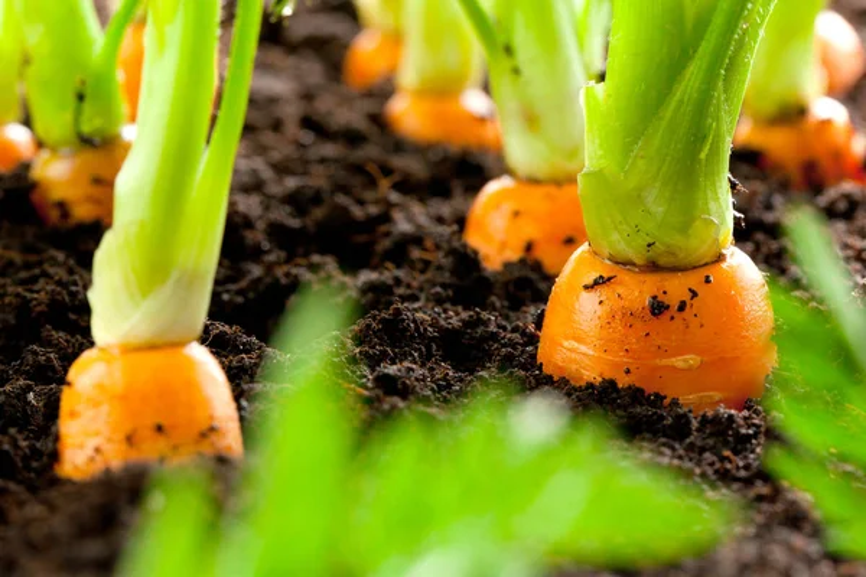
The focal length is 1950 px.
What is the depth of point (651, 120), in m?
0.318
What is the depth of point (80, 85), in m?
0.415
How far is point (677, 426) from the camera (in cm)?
30.9
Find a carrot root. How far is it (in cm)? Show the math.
Pixel: (663, 328)
Opposite edges: (544, 316), (772, 342)
Span in the image = √((772 - 544)² + (342 - 316)²) = 229 px
True span ≈ 3.8 cm
Depth = focal length · true span / span in the image = 1950 · 3.8 / 229 = 32.4 cm
